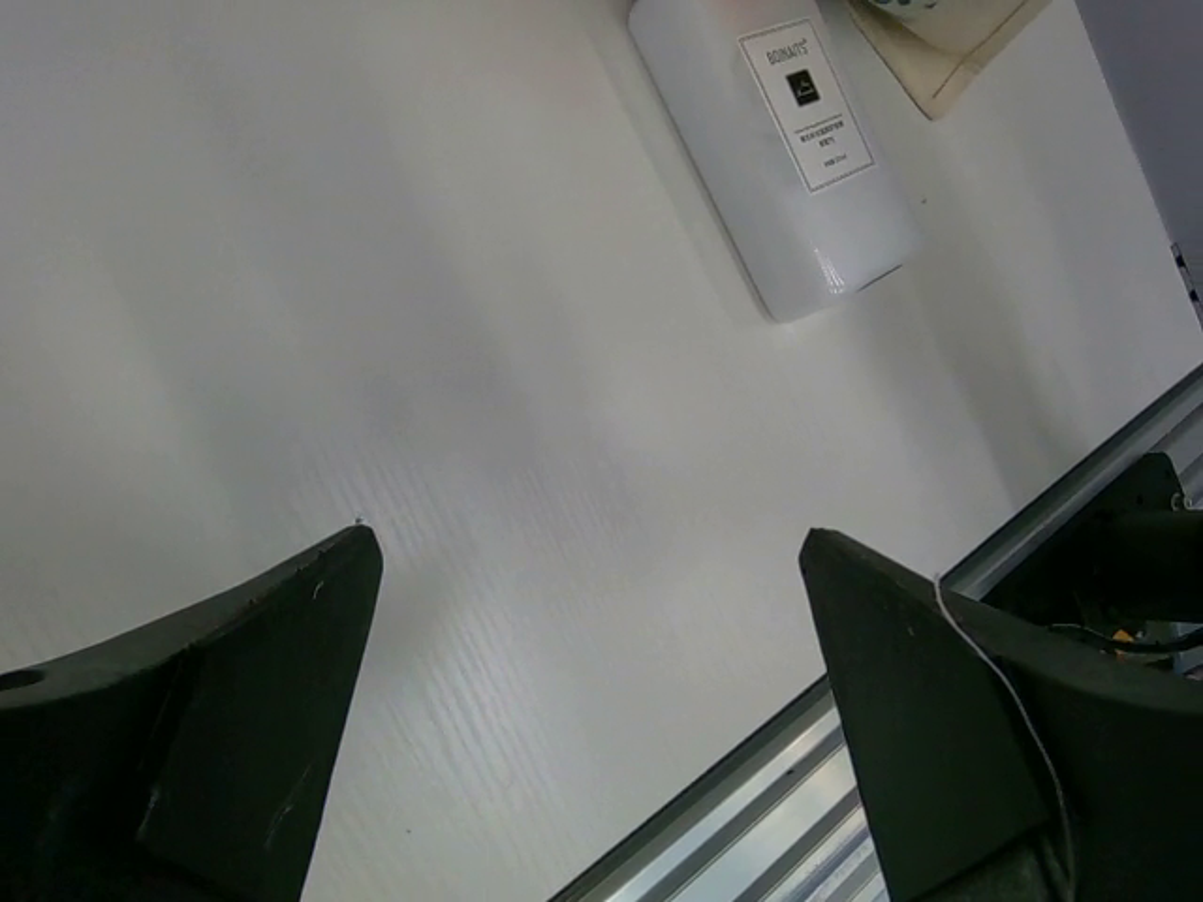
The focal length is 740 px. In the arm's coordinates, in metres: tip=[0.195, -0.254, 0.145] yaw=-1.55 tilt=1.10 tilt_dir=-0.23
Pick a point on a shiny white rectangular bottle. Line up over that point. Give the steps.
Shiny white rectangular bottle: pixel (754, 89)
Where the gripper would land: (433, 565)
Offset right in the image ≈ 0.116 m
Offset up in the image ≈ 0.206 m
Image right, in the arm's axes = (cos(yaw), sin(yaw)) = (cos(-1.55), sin(-1.55)) = (0.021, -1.000)
Image up, in the arm's axes = (-sin(yaw), cos(yaw)) = (1.000, 0.021)
Move = offset right × image right + offset up × image up = 0.116 × (0.021, -1.000) + 0.206 × (1.000, 0.021) = (0.208, -0.112) m
New position = tip + move = (0.195, -0.254) + (0.208, -0.112) = (0.403, -0.366) m
Distance to move = √(0.208² + (-0.112)²) = 0.236 m
Lined up already (within 0.02 m)? 0.236 ≥ 0.02, so no
